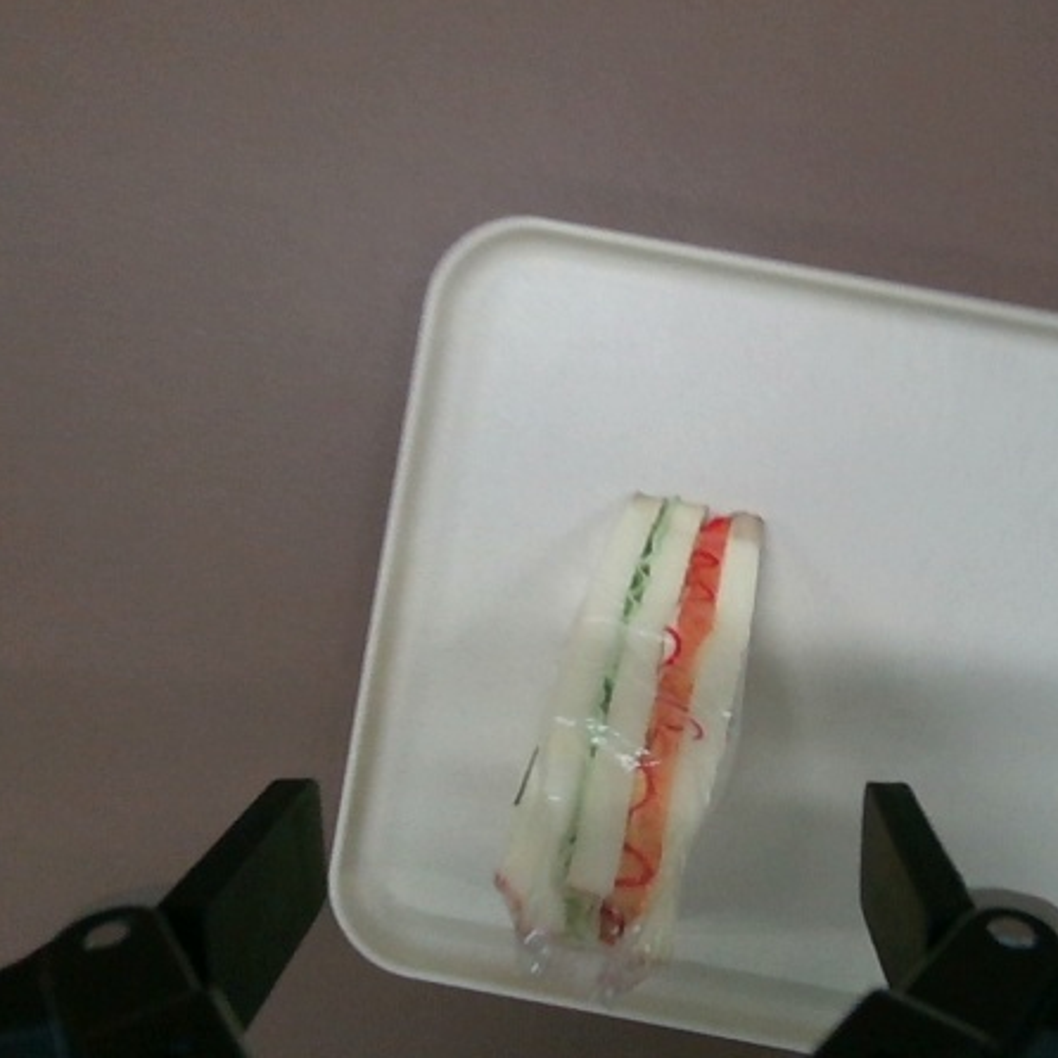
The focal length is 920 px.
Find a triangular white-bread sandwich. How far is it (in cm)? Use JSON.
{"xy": [622, 772], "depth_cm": 25.6}
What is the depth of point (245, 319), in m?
0.322
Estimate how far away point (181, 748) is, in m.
0.328
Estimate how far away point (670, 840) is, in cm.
24.8
